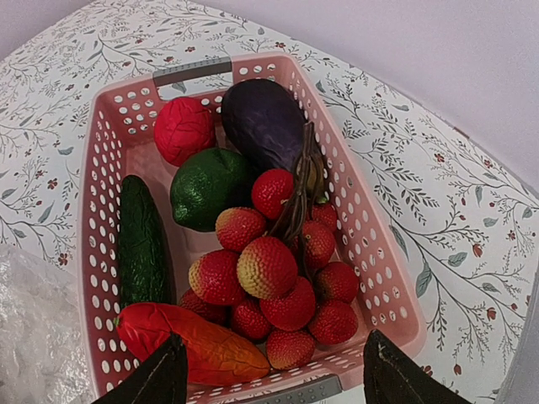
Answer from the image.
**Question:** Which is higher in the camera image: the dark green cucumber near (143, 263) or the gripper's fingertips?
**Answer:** the dark green cucumber near (143, 263)

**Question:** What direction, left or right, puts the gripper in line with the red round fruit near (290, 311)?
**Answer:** right

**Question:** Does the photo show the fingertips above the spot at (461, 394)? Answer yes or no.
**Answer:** yes

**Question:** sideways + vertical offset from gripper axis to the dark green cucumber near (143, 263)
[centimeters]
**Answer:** left: 9.9 cm and down: 4.3 cm

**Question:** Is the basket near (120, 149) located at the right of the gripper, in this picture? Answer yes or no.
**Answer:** no

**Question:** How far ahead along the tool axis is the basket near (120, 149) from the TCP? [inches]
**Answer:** 8.5 in

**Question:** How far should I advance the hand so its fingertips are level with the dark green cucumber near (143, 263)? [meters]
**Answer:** 0.101 m

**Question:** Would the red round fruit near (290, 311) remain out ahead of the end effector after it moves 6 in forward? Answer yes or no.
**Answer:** no

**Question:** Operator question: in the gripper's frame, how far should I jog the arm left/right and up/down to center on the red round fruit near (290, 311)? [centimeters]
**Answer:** right: 1.2 cm and down: 5.4 cm

